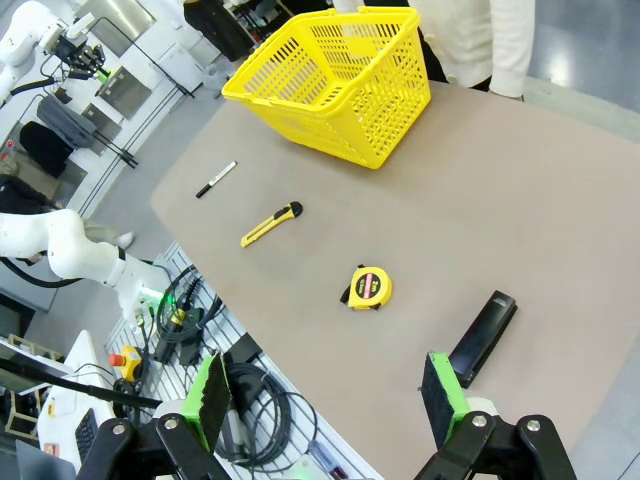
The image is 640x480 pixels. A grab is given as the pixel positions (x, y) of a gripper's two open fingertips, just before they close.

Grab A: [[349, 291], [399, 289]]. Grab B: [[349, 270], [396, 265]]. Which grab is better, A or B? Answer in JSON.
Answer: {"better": "A", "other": "slips"}

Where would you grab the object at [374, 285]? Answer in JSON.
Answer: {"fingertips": [[347, 297], [401, 291]]}

